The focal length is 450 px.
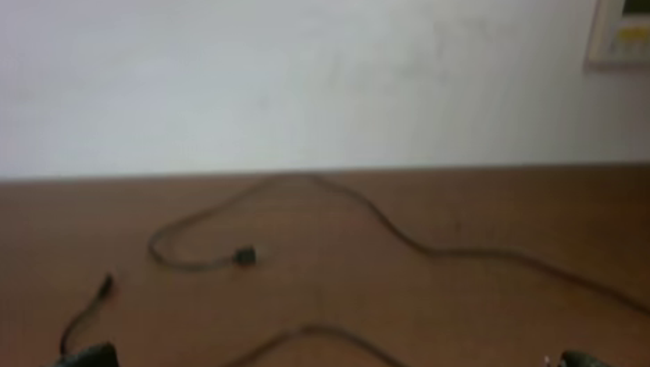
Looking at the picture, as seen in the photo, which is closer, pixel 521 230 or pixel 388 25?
pixel 521 230

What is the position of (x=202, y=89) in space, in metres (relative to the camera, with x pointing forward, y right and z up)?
(0.595, -0.158, 0.121)

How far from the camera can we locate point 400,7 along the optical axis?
55.0 centimetres

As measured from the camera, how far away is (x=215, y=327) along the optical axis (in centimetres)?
35.9

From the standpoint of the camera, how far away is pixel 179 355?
33.3 centimetres

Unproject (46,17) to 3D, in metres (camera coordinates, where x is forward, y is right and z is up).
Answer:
(0.562, -0.336, 0.200)

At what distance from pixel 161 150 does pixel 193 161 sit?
0.045 meters

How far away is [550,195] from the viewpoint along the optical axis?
54.5cm

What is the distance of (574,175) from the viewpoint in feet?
1.947

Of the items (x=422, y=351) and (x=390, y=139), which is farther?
(x=390, y=139)

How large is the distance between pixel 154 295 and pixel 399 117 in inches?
14.79

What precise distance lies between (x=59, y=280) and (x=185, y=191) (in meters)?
0.199

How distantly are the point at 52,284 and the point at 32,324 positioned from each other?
0.179ft

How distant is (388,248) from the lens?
0.453 meters

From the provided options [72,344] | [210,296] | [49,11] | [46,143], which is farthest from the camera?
[46,143]

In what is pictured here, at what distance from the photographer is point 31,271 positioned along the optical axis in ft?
1.440

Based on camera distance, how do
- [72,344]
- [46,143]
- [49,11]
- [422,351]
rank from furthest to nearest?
1. [46,143]
2. [49,11]
3. [72,344]
4. [422,351]

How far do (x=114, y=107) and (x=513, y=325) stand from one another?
1.778ft

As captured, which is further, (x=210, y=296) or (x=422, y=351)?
(x=210, y=296)

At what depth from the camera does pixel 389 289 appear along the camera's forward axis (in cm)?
39.2

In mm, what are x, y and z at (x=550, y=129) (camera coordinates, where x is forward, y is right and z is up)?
(610, 311, 73)

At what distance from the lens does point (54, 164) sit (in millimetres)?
642

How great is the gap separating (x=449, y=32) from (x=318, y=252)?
32.1 centimetres
